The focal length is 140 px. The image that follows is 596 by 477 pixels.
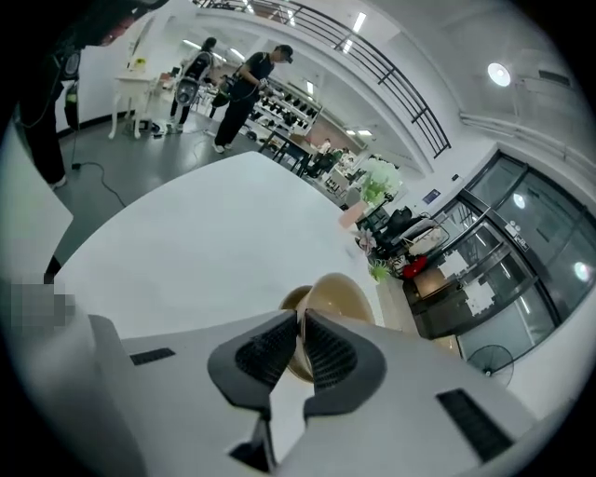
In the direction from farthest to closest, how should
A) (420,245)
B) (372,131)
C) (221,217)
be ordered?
(372,131) → (420,245) → (221,217)

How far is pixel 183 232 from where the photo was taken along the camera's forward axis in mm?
194

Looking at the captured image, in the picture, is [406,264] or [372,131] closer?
[406,264]

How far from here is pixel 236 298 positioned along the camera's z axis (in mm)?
189

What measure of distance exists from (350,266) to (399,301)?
328.3 centimetres

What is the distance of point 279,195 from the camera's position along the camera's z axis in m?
0.449

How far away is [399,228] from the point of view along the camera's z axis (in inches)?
100.00

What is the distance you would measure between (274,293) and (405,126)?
187.07 inches

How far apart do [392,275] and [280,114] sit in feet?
17.291

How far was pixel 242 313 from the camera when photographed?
18.1 centimetres

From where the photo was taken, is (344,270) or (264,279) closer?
(264,279)

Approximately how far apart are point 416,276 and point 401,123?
4.032 m

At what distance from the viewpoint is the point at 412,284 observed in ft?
10.005

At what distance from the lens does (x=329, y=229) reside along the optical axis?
502 mm

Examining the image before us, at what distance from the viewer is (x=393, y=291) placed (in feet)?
9.018

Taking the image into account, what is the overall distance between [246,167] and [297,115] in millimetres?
4038

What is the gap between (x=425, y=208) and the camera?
10.523 feet

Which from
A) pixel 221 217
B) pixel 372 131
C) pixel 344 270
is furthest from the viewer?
pixel 372 131

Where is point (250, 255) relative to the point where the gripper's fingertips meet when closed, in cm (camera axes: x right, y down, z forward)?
(-8.7, -2.6, 14.3)

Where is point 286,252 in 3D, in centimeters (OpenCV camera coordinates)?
(-3.3, 2.7, 30.8)

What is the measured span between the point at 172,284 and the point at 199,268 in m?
0.045

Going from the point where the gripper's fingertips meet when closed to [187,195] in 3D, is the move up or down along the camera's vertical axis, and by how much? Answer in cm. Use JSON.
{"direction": "up", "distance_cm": 14.6}

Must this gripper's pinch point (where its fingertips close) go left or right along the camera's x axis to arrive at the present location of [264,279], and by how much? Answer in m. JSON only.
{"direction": "left", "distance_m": 0.057}

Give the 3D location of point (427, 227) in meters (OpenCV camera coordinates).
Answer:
(3.043, -0.316, 2.738)

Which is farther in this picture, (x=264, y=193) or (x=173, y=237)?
(x=264, y=193)

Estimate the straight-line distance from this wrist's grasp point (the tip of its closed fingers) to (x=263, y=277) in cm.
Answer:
14.6

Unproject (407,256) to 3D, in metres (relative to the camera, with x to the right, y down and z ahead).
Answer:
(2.708, 0.403, 3.122)
